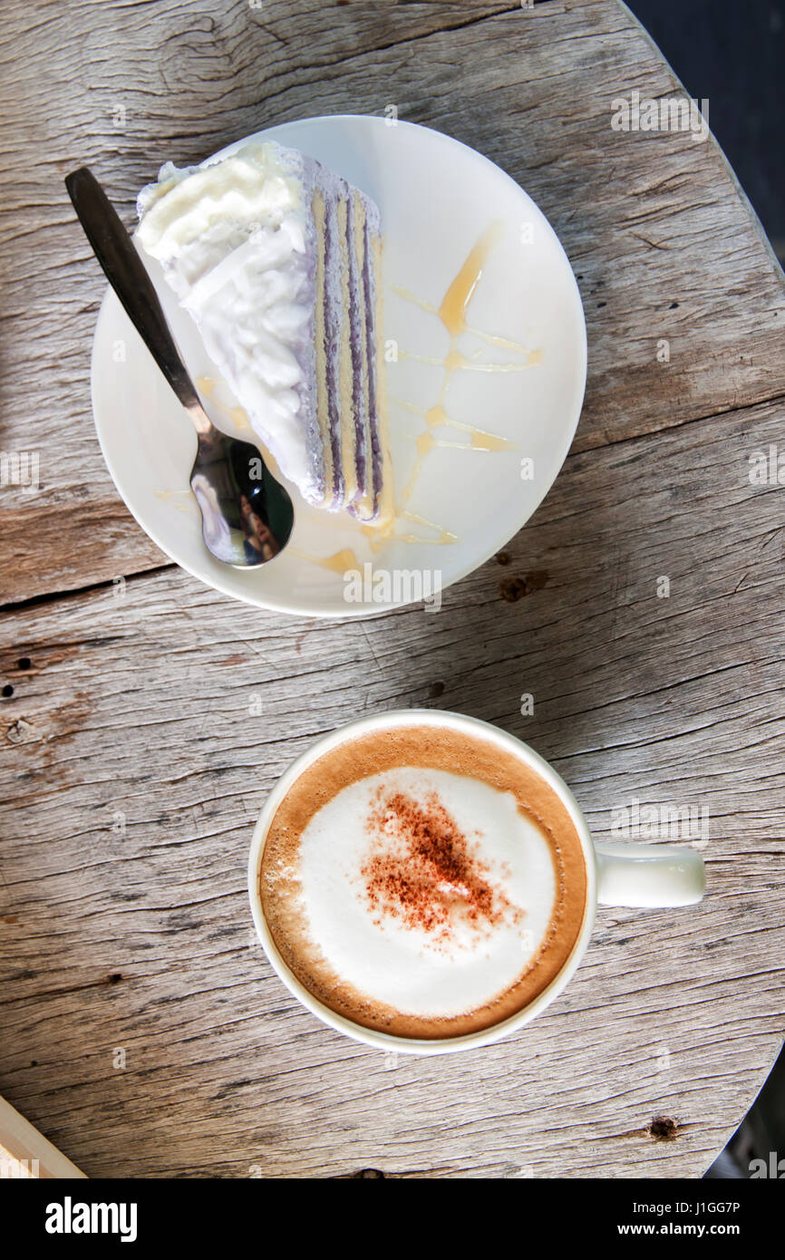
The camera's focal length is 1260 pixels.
The physical length of the slice of layer cake at column 285, row 309 comes to roughly 120 millimetres.
The actual length of the white ceramic mug at column 600, row 872 is close to 134 millimetres.
The overall length of the metal spoon at column 220, row 458 works out to 136 millimetres.
The physical width of the white ceramic mug at column 600, row 872 comes out to 92 millimetres.
From the image, the width of the white saucer at column 478, row 396 is estimated at 163 millimetres.
The slice of layer cake at column 285, row 309 is approximately 58 millimetres in width.
Measured across, the cappuccino cup at column 438, row 879 comes to 102 millimetres.
